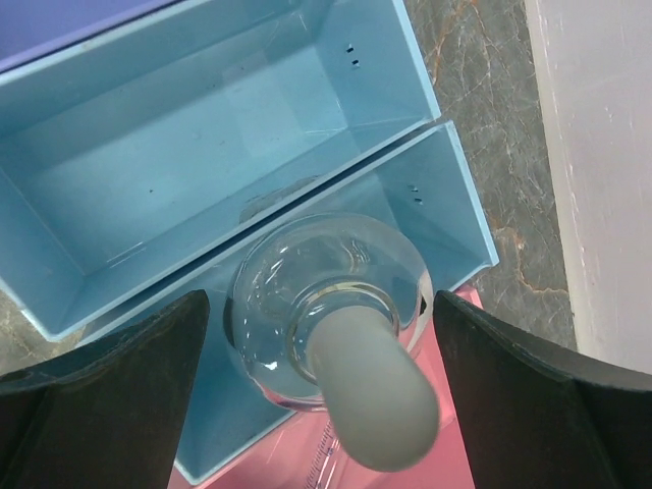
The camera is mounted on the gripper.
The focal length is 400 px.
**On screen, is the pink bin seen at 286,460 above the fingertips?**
No.

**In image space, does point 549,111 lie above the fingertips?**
Yes.

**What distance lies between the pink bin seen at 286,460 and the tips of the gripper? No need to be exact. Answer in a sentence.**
That's about 6 inches.

